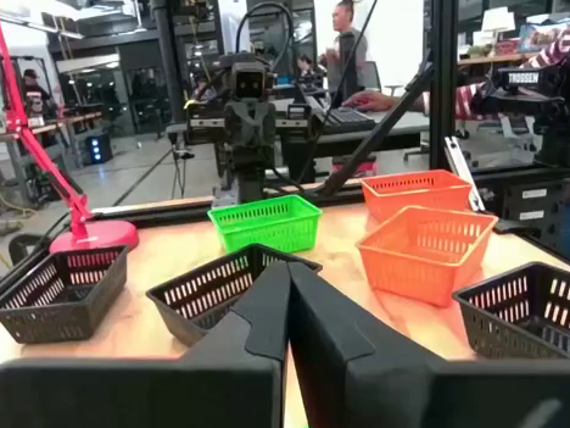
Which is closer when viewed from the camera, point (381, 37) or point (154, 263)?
point (154, 263)

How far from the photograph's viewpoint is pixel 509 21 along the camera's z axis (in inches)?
156.16

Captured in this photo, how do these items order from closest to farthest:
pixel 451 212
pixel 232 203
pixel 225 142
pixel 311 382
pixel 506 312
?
pixel 311 382 → pixel 506 312 → pixel 451 212 → pixel 225 142 → pixel 232 203

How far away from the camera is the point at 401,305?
0.441 meters

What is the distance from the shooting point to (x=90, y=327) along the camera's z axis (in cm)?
41.3

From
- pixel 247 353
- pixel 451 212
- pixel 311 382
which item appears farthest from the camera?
pixel 451 212

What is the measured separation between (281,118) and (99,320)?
37.5cm

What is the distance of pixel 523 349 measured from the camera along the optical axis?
304 mm

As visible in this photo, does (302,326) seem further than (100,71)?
No

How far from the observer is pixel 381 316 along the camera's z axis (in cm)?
42.6

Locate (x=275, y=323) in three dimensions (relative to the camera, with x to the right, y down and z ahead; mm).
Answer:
(-2, 20, 71)

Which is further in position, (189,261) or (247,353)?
(189,261)

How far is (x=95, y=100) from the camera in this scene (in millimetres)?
4281

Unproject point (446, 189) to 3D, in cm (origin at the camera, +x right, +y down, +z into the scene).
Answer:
(24.7, -3.7, 63.3)

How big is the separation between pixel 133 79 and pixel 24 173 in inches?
60.64

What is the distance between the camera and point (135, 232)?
2.223ft

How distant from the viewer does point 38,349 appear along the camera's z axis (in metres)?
0.409

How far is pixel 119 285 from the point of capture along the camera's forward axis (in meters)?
0.509

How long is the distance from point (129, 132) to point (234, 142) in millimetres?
4333

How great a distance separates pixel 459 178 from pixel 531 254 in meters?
0.183

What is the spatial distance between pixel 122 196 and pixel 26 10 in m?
2.469

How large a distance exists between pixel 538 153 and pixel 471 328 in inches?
24.54

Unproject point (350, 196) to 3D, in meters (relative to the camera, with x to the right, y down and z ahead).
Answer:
(0.122, -0.032, 0.772)
